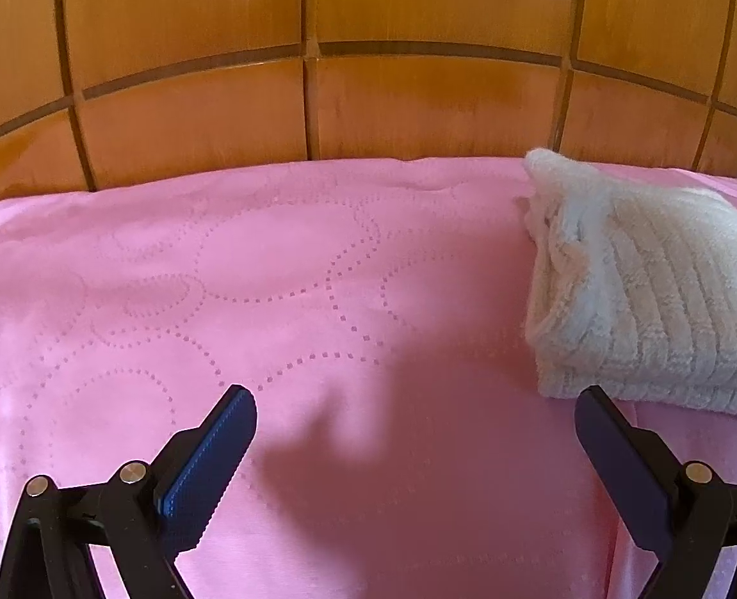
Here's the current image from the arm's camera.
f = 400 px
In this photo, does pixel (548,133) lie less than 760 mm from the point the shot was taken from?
yes

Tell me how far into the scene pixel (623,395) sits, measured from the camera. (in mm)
~172 mm

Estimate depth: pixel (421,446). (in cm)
~18.9 cm

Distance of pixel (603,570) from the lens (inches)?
~5.0 in

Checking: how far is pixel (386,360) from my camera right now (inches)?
~9.2 in

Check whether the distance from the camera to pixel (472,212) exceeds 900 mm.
no

